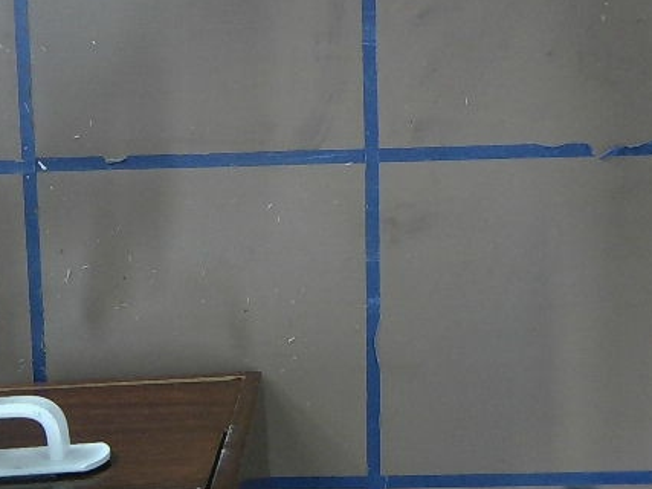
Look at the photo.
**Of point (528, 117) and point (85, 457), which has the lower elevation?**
point (528, 117)

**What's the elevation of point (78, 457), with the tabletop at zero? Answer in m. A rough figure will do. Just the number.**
0.13

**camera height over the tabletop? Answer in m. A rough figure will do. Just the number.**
0.50

